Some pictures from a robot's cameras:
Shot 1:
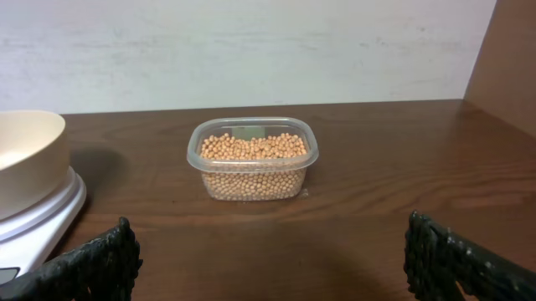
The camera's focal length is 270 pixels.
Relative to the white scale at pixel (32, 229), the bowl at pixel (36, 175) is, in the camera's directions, 1.4 cm to the right, 5.8 cm up and 1.2 cm back.
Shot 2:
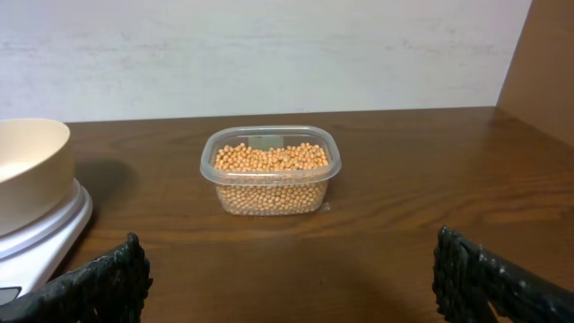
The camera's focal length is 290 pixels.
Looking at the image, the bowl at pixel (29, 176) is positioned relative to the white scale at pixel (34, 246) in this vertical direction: up.
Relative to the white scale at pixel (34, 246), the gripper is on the right.
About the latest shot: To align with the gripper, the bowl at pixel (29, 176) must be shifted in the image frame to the right.
